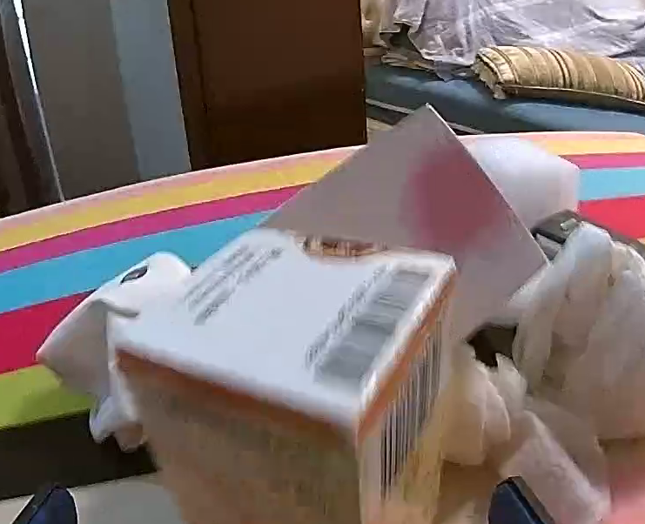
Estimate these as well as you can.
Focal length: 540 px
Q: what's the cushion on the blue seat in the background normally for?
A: resting or leaning on
Q: Does the surface at x=89, y=162 appear closer to the camera than the surface at x=211, y=394 in this picture?
A: no
Q: Camera distance of the point at x=422, y=204 in millimeters?
A: 165
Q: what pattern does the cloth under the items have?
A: multicolored stripes
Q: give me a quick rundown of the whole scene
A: A white and orange carton with barcode-like markings is up close, standing over a surface with a colorful striped cover. Crumpled white material and a few other items are around it. Behind that there's a dark brown panel and a blue seat with a gold striped cushion and a pale sheet.
Q: Which is closest to the camera between the orange-and-white carton at x=292, y=413 and the surface at x=546, y=298?
A: orange-and-white carton at x=292, y=413
Q: Is the surface at x=188, y=112 nearer to the point the photo was taken from than the surface at x=302, y=416?
A: no
